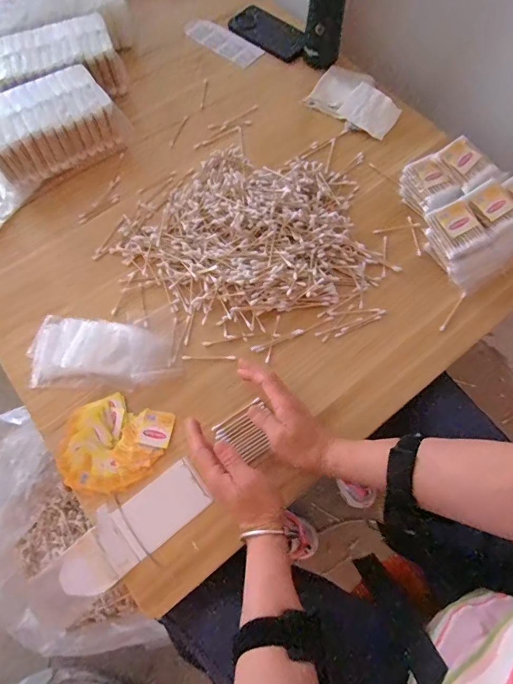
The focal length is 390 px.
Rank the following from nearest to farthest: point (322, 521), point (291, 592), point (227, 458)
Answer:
point (291, 592)
point (227, 458)
point (322, 521)

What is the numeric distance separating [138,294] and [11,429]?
48.6 cm

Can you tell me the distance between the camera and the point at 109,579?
420 millimetres

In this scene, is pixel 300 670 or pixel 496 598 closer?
pixel 300 670

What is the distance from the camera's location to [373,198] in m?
0.589

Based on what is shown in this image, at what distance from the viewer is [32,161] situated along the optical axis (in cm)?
58.0

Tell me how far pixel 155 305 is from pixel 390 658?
48.3 cm

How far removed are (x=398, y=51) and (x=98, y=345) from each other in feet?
2.184

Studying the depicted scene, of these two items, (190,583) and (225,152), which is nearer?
(190,583)

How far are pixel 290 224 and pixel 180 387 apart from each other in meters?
0.265

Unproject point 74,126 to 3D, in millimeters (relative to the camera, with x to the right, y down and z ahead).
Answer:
(-265, -313, 571)

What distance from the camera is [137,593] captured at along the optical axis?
0.413 metres

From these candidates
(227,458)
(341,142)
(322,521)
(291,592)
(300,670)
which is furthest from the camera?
(322,521)

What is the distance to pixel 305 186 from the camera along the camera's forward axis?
22.18 inches

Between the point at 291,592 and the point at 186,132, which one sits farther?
the point at 186,132

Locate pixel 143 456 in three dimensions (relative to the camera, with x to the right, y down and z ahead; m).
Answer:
(-0.133, 0.134, 0.462)

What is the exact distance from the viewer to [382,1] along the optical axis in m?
0.614

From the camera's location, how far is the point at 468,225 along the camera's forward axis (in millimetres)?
488

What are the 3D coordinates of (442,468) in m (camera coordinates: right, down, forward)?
(0.165, 0.112, 0.348)

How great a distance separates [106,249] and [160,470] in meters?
0.323

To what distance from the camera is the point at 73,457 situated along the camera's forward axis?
0.460 meters

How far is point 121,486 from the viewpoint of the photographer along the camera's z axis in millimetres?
453

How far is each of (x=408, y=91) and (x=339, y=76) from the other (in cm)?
14.4
